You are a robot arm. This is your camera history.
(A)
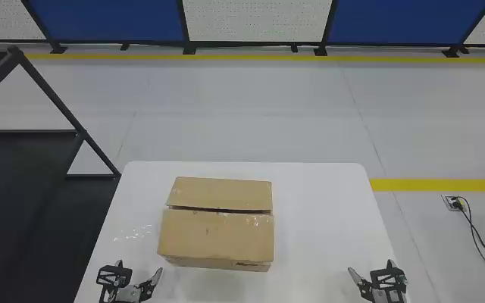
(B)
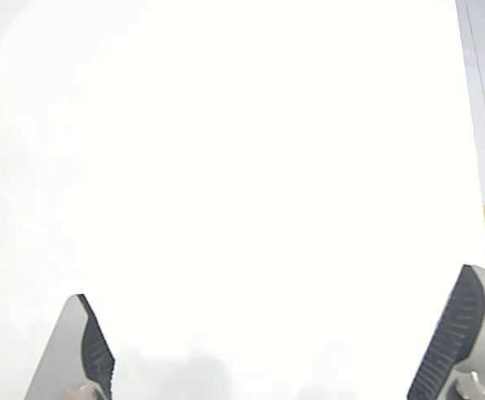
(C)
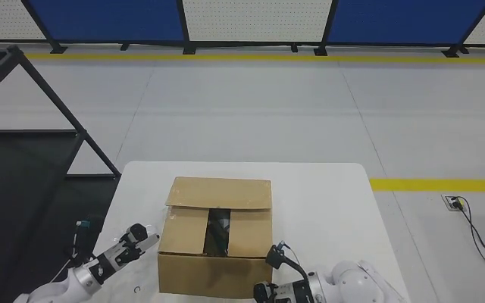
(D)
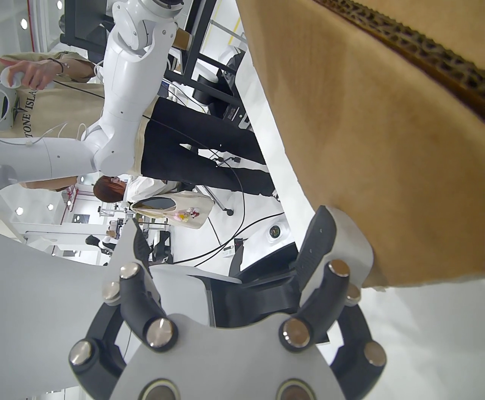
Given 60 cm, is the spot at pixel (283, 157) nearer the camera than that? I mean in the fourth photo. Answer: Yes.
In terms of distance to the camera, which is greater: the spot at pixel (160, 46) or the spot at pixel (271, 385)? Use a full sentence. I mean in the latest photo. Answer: Out of the spot at pixel (160, 46) and the spot at pixel (271, 385), the one further from the camera is the spot at pixel (160, 46).
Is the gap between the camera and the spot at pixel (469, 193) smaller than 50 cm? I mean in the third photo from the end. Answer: Yes.
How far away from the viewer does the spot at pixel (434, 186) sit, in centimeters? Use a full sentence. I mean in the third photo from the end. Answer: The camera's distance to the spot at pixel (434, 186) comes out to 26.2 cm.
